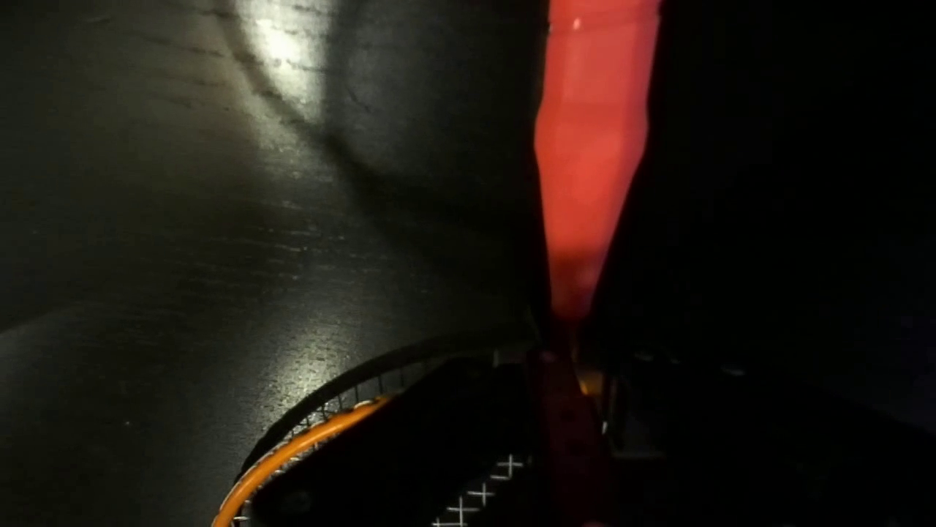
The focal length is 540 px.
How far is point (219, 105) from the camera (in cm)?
15.2
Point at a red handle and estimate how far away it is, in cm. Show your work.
Pixel: (602, 30)
Edge pixels: (537, 152), (638, 163)
Apparent size = √((638 − 537)² + (163 − 152)²) = 102 px
Physical size ≈ 2.6 cm
Depth = focal length × physical size / apparent size = 540 × 2.6 / 102 = 13.8 cm
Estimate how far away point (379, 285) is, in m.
0.176
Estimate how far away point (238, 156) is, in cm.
15.9
